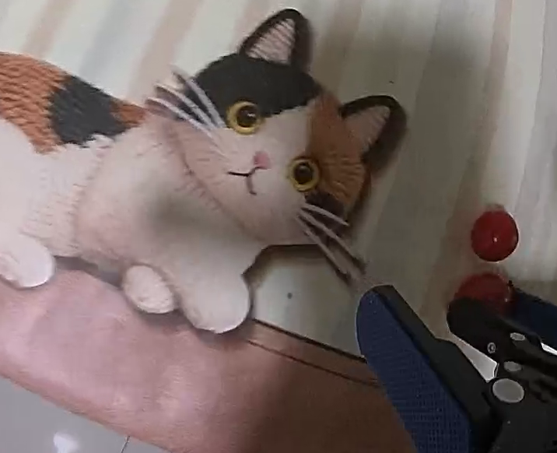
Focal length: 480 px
- quick q: the point at x=454, y=310 under 100 mm from the cam? True or false?
- False
- Please report the distance between the lens and the point at x=36, y=450. I need it in mm. Reply in plain English.
- The photo places the point at x=36, y=450 at a depth of 943 mm.
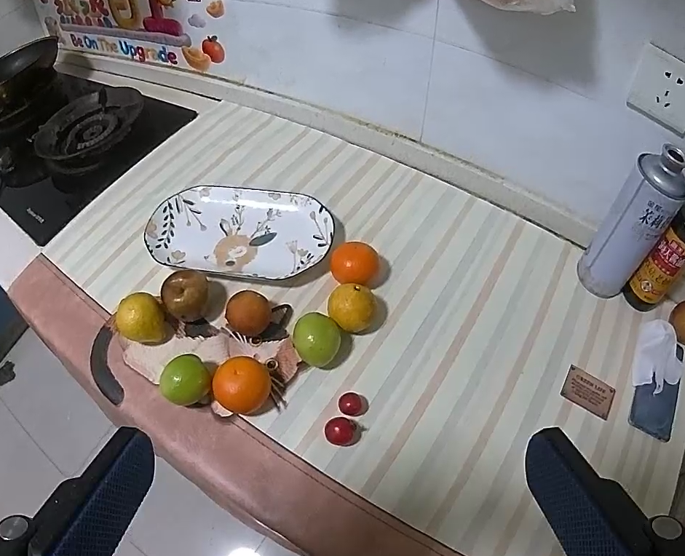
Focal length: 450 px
- quick q: the point at x=223, y=399 under 300 mm from the cam? True or false?
- False
- Please report the distance between the lens and the point at x=516, y=279. I need it in mm. Reply in plain English.
- The photo places the point at x=516, y=279 at a depth of 600 mm.
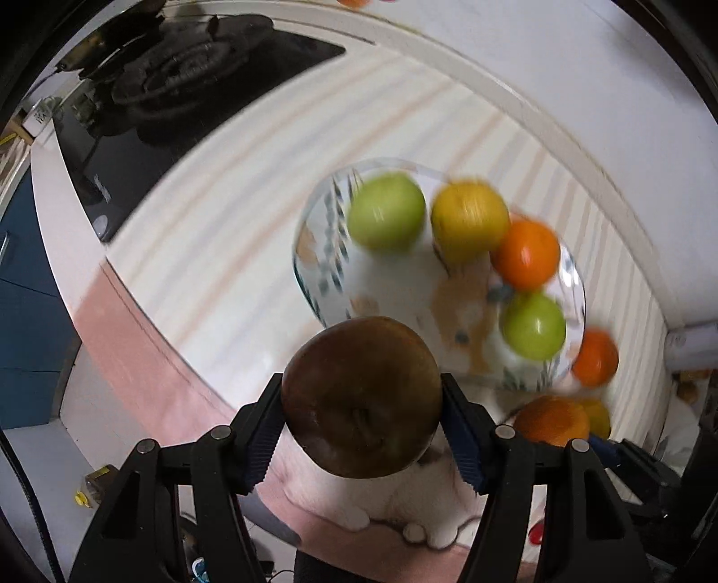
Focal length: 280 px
- quick q: the point at x=308, y=144 under 110 mm from the cam? True or false?
- False
- Please report the distance between the lens and the point at x=298, y=491. I need it in mm. Reply in plain English.
- The photo places the point at x=298, y=491 at a depth of 182 mm.
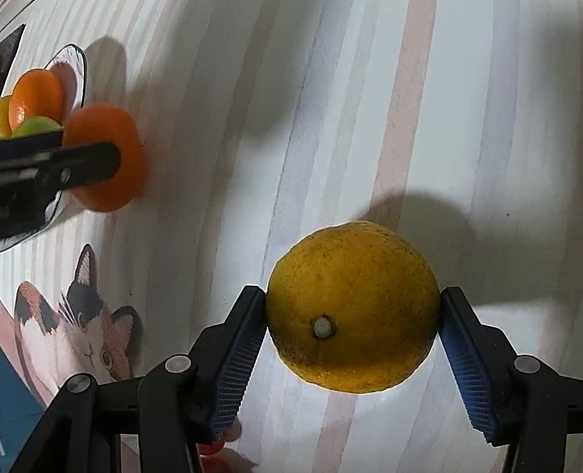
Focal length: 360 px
- quick q: the point at x=309, y=67 under 380 mm from the cam? True or false?
- True
- Please report the distance between the lens and the point at x=77, y=173. I need it in mm. Reply in plain English.
- The photo places the point at x=77, y=173 at a depth of 154 mm.
